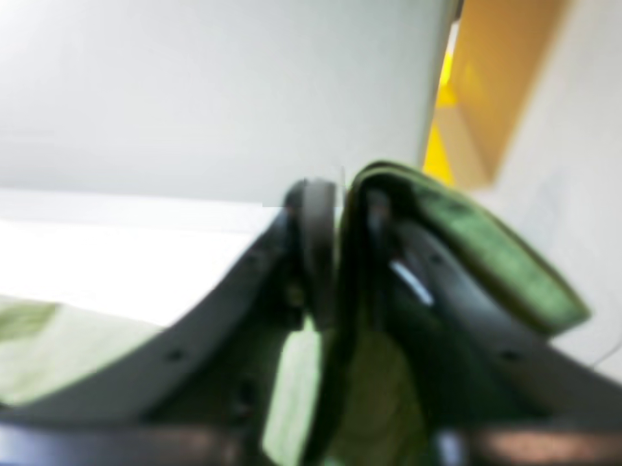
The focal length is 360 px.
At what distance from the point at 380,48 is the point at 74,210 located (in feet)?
1.60

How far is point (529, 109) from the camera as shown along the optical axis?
41.6 cm

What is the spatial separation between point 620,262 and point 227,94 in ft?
1.42

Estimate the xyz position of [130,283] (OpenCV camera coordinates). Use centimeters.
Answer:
(-22.1, 6.2, 46.4)

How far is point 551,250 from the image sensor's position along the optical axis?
0.38 metres

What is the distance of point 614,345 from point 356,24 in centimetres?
38.5

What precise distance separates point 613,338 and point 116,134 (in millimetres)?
597

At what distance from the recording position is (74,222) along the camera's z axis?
0.54 metres

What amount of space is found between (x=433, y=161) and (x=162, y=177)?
42.5 centimetres

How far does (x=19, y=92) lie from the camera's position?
0.46m

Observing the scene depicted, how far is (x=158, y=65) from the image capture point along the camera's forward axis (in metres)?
0.41

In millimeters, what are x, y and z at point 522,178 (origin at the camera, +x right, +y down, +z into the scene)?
(275, -71, 436)

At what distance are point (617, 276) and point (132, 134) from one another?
0.56 m

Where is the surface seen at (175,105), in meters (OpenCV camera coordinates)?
(-0.161, -0.154, 0.444)

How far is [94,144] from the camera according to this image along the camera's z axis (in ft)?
1.65

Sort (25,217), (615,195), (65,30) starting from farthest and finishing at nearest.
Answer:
1. (25,217)
2. (65,30)
3. (615,195)

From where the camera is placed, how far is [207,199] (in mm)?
551

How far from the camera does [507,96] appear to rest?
47.2 cm

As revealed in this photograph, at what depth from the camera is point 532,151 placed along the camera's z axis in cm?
41.0

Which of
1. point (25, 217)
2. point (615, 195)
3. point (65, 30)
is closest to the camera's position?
point (615, 195)

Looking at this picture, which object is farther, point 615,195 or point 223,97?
point 223,97

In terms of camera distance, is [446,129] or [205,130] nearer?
[205,130]

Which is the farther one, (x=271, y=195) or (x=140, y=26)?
(x=271, y=195)
